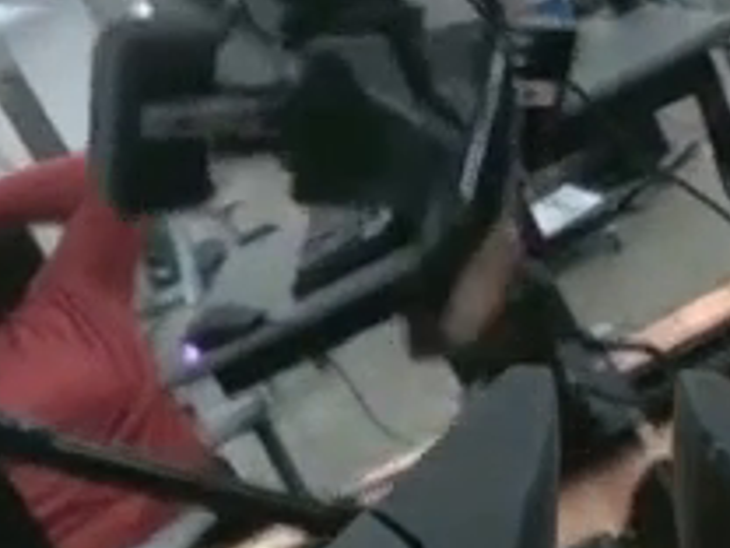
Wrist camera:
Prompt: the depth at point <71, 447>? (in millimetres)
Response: 796mm

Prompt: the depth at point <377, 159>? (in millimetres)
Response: 366mm

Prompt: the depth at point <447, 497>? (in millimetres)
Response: 78mm

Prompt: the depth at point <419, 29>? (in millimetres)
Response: 395mm

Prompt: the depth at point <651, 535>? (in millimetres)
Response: 658mm

